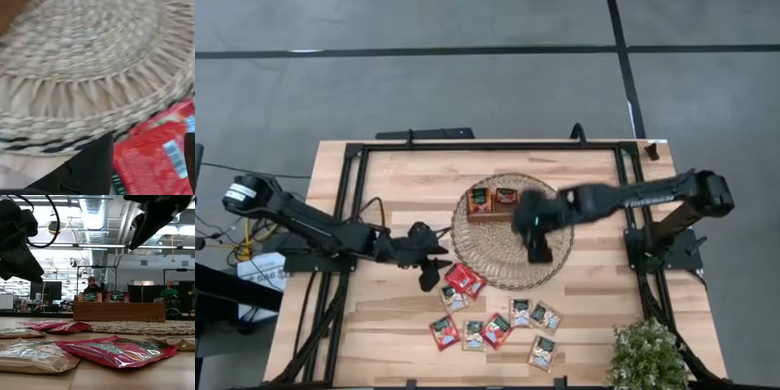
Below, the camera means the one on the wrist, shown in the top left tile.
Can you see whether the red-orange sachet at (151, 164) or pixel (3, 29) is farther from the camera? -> Pixel (3, 29) sits farther back.
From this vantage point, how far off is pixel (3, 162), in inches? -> Close to 7.2 in.
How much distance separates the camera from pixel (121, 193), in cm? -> That's 17.2 cm.
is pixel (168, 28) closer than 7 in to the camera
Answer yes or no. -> no
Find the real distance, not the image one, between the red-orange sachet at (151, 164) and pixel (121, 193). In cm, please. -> approx 3.3 cm
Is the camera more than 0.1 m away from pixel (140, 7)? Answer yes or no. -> yes
